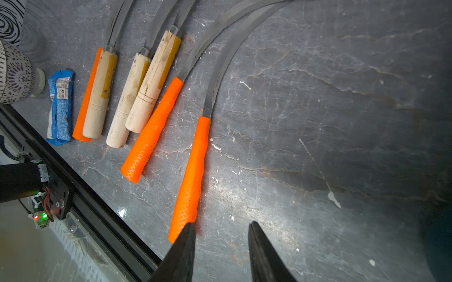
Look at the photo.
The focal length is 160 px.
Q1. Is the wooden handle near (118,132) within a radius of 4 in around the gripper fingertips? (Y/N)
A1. N

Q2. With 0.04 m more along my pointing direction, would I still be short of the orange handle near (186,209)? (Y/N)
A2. Y

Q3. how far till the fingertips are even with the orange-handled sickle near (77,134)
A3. About 16.7 cm

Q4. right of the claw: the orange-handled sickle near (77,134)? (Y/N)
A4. N

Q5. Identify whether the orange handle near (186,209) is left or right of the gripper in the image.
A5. Left

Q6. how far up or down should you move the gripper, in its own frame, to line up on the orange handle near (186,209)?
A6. Down: 5.8 cm

